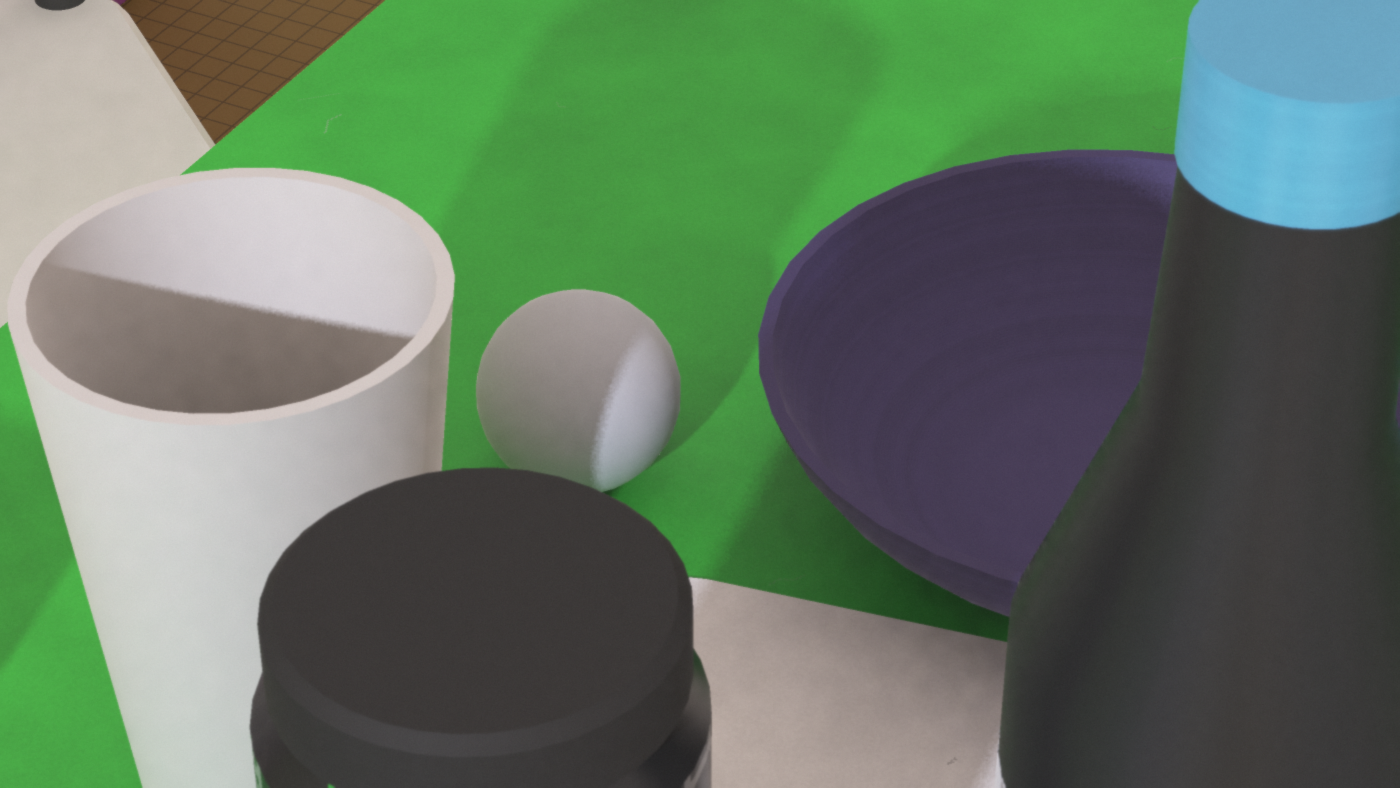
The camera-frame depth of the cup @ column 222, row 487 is 51 cm.
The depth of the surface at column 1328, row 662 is 39 cm.
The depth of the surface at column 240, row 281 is 57 cm.
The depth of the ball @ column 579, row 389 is 64 cm.
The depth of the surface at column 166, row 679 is 55 cm.
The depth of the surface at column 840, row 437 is 65 cm.
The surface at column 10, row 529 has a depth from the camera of 65 cm.
